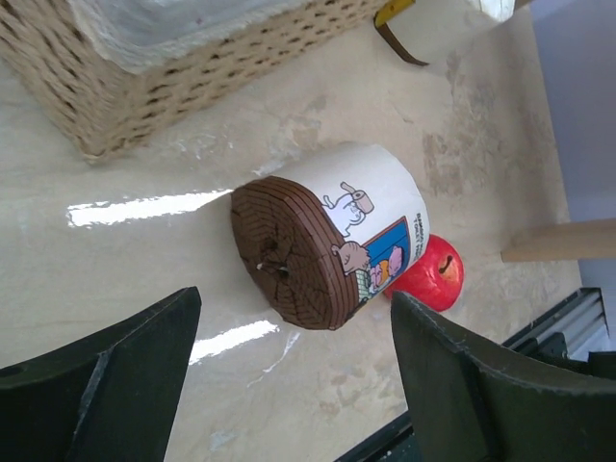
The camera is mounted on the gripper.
Work out how far the surface at (57, 44) is from the camera's viewpoint. Give it in mm.
Answer:
Approximately 168 millimetres.
Is it the surface at (380, 262) or the surface at (446, 383) that's farther from the camera?
Answer:
The surface at (380, 262).
camera to the surface at (418, 141) longer than camera to the surface at (524, 416)? True or false?
Answer:
True.
Camera-to-surface at (130, 20) range in mm?
Answer:
Approximately 114 millimetres.
How far does the surface at (63, 447) lie from the point of view of this shot in mm?
Answer:
Approximately 66 millimetres.
how far is the surface at (380, 262) from the surface at (524, 416) in real life
Give it in mm.
Answer:
Approximately 199 millimetres.
How far would I have to move to get from the surface at (446, 383) to the surface at (418, 141) in a straight line in mm?
Answer:
Approximately 403 millimetres.
Give me the direct distance from the surface at (57, 44) to the surface at (130, 20). Give it in mm.
Answer:
Approximately 83 millimetres.
